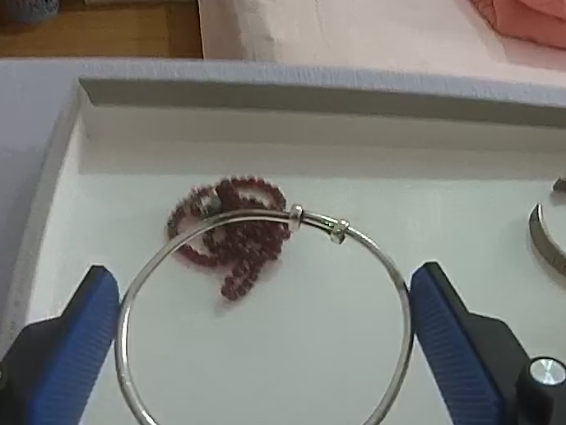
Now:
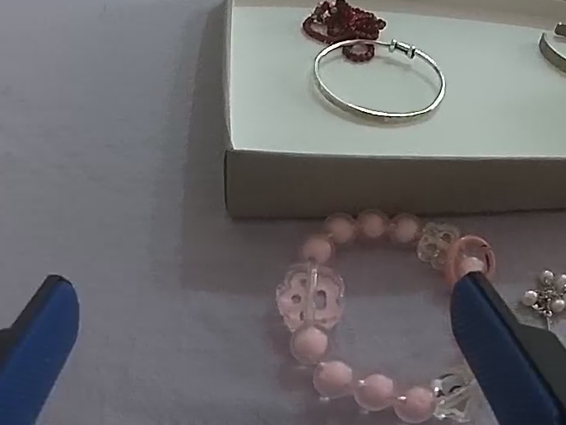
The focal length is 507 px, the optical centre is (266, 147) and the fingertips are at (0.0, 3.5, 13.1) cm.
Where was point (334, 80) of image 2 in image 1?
[199, 359]
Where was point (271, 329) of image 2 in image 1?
out of view
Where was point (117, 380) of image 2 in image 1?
out of view
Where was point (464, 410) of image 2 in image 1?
out of view
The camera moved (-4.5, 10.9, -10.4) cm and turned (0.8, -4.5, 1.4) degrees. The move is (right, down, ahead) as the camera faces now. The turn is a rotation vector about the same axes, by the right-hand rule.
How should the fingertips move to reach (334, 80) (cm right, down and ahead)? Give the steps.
Match in image 1: (199, 359)
Lens distortion: noticeable, but triangulation still works here
Without the rotation = (199, 359) rotated by (-0.8, 4.5, -1.4) degrees = (244, 367)
Disparity in y = 367 - 80 = 287 px
Pixels from centre = 367 - 147 = 220 px
Depth = (focal length * move down - pixels from centre * move ahead) / disparity = (507 * 10.9 - 220 * (-10.4)) / 287 = (5526.3 - (-2288)) / 287 = 7814.3 / 287 = 27.2 cm
Right of the camera = (x - centre x) * depth / focal length = (334 - 266) * 27.2 / 507 = 3.6 cm
Down from the camera = (y - centre y) * depth / focal length = (80 - 147) * 27.2 / 507 = -3.6 cm
Offset = (right, down, depth) - fingertips = (3.6, -3.6, 27.2) - (0.0, 3.5, 13.1) = (3.6, -7.1, 14.1) cm
Between the fingers? no
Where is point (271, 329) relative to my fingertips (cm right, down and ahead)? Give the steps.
Match in image 1: out of view, so can't triangulate
Estimated depth ~ 16.1 cm
Right of the camera ~ 0.2 cm
Down from the camera ~ 6.1 cm
Offset = (right, down, depth) - fingertips = (0.2, 6.1, 16.1) - (0.0, 3.5, 13.1) = (0.2, 2.6, 3.0) cm
Between the fingers? no
